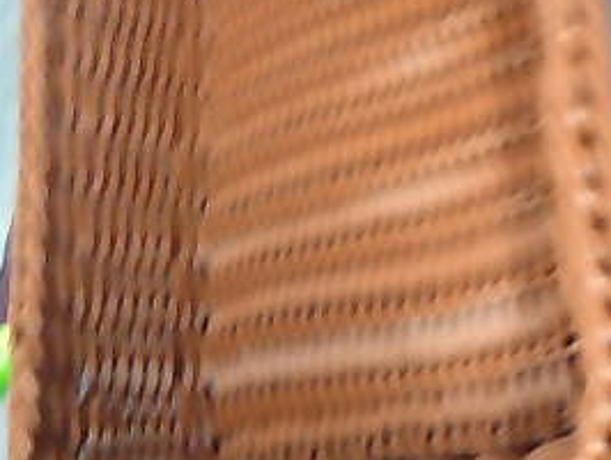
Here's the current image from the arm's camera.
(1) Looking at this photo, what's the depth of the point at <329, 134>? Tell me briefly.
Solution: Somewhere near 13.4 inches.
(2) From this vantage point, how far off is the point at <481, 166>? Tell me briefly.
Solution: Maybe 12.1 inches.
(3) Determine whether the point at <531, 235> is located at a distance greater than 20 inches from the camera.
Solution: No
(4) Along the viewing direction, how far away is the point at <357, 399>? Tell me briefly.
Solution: 12.1 inches.
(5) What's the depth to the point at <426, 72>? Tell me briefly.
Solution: Approximately 12.9 inches.
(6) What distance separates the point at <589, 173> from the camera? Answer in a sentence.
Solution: Its depth is about 8.8 inches.
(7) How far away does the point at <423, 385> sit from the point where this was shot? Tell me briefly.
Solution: Roughly 11.7 inches.
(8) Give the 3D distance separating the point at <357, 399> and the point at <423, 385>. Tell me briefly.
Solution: Just about 0.9 inches.
